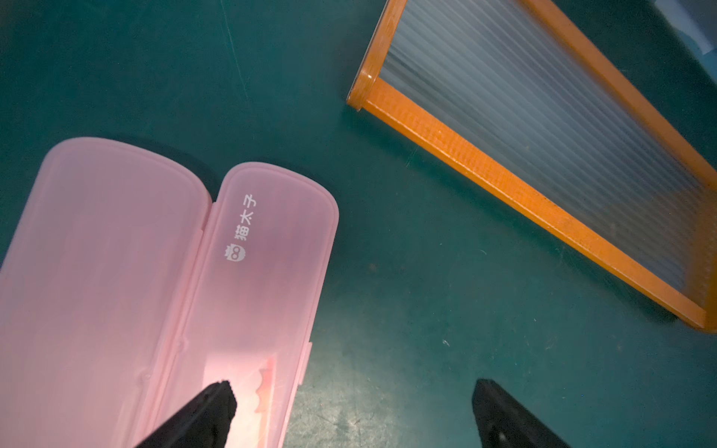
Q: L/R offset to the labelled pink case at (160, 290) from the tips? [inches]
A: About 4.3 inches to the left, I think.
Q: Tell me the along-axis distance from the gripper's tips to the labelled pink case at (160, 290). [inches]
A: Roughly 2.1 inches.
